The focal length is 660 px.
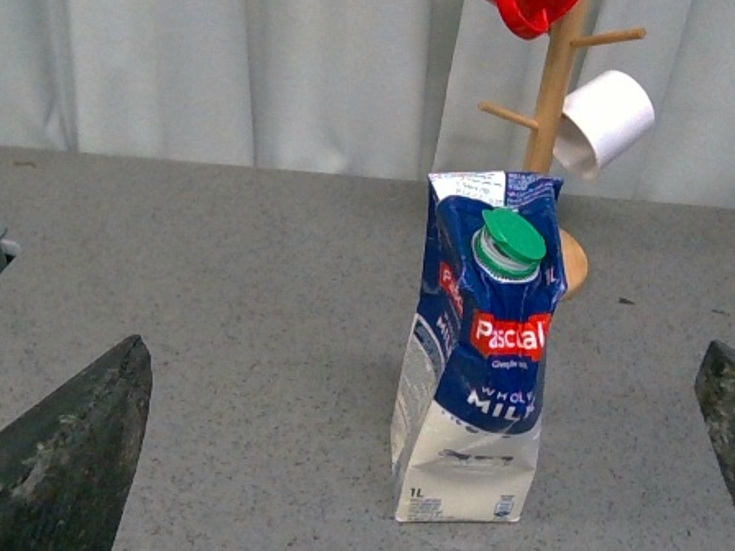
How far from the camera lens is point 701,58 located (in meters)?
0.628

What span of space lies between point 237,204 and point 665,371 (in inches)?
16.39

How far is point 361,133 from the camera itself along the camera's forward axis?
2.273 feet

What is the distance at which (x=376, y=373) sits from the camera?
484mm

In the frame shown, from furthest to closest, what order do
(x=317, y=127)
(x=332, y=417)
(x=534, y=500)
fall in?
(x=317, y=127) > (x=332, y=417) > (x=534, y=500)

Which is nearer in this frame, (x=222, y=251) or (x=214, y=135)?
(x=222, y=251)

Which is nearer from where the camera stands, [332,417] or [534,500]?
[534,500]

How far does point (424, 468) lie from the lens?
0.354 meters

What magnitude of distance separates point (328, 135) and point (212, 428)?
1.222ft

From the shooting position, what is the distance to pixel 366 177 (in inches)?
28.34

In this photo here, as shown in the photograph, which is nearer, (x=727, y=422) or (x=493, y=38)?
(x=727, y=422)

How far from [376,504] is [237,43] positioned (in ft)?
1.530

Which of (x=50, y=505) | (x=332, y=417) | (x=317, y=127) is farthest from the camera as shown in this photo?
(x=317, y=127)

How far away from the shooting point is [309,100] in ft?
2.234

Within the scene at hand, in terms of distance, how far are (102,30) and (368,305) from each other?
0.396 m

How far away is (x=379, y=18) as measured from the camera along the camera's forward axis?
2.027ft

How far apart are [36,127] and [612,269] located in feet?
2.055

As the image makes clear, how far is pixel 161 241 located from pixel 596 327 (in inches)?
15.26

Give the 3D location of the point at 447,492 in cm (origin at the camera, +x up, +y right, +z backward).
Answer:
(-12.0, 4.4, -37.0)

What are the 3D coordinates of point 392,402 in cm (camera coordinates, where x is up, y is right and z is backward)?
(-8.8, 1.8, -46.3)

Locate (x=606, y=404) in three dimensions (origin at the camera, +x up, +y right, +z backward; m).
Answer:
(-0.092, 0.171, -0.475)

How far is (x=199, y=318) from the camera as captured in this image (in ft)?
1.700

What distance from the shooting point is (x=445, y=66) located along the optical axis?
65.3 cm
